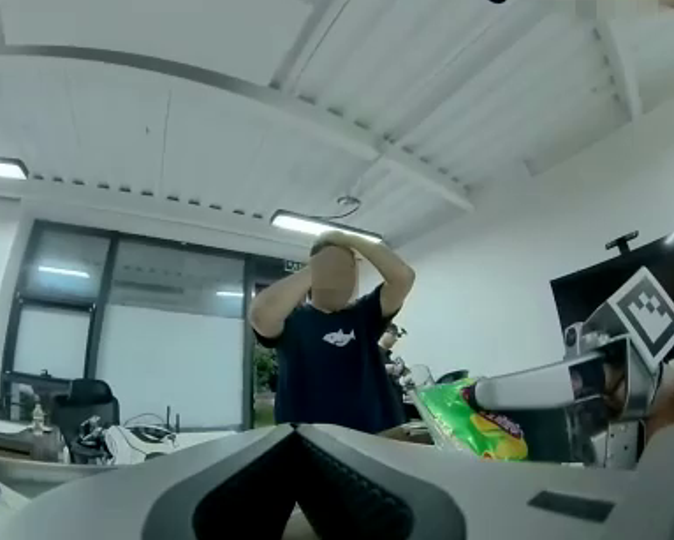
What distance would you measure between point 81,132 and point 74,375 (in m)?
2.239

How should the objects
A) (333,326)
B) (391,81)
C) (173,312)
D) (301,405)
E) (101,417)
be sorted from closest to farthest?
(301,405)
(333,326)
(101,417)
(391,81)
(173,312)

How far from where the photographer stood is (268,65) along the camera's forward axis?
3.764 feet

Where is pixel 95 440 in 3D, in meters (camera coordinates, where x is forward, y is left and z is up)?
(0.984, 1.389, -0.993)

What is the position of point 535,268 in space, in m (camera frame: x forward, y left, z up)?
(2.383, -1.979, 0.047)

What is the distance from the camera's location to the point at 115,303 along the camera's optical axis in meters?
2.206

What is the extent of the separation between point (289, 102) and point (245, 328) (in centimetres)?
245.0

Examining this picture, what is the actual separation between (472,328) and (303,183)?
2.410m

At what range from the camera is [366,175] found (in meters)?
2.592

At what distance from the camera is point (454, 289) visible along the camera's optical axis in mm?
3080

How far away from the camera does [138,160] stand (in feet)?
6.327

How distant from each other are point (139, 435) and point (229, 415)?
147.9 centimetres

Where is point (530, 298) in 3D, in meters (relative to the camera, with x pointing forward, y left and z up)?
(2.381, -1.927, -0.245)

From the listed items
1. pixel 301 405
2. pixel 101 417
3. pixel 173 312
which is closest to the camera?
pixel 301 405

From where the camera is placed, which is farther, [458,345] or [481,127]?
[458,345]

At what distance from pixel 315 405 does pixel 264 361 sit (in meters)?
3.173

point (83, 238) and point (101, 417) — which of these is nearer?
point (101, 417)

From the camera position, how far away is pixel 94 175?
1897 mm

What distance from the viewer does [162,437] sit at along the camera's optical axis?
1261 millimetres

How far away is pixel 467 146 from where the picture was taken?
236.8 cm

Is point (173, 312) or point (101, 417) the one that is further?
point (173, 312)

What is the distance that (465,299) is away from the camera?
2950mm

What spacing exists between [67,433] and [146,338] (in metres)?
1.464
